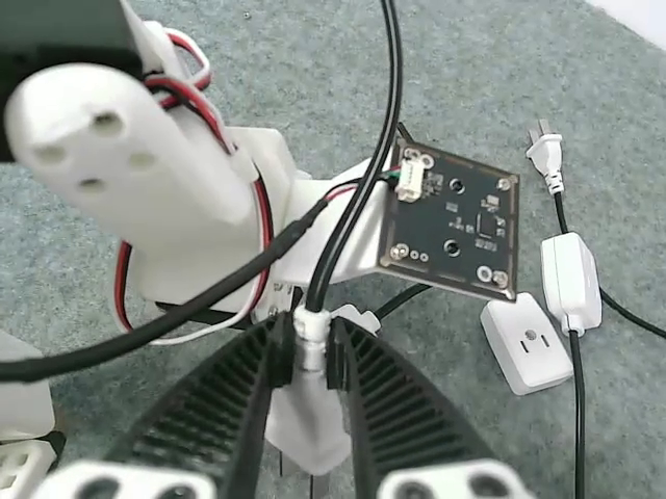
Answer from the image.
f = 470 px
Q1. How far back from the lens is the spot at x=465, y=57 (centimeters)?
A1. 37.0 cm

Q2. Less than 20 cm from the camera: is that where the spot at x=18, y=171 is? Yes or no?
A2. No

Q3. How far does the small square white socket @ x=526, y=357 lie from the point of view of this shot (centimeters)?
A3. 24.2 cm

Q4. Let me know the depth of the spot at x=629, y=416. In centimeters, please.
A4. 25.2 cm

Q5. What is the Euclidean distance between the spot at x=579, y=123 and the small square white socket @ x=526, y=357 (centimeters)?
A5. 19.9 cm

